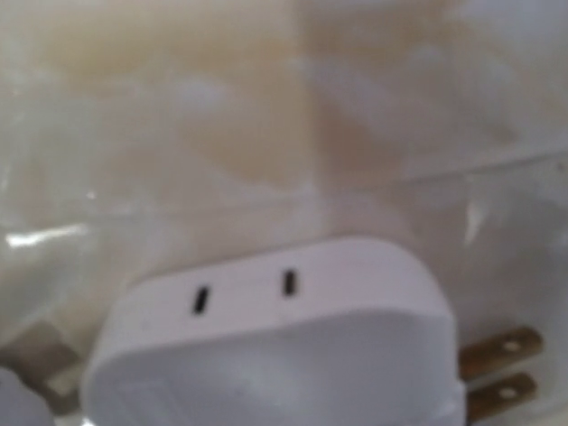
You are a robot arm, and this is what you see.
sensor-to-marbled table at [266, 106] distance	6 cm.
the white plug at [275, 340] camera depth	6 cm.
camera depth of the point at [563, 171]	6 cm.
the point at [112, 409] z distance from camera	6 cm.
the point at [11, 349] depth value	8 cm.
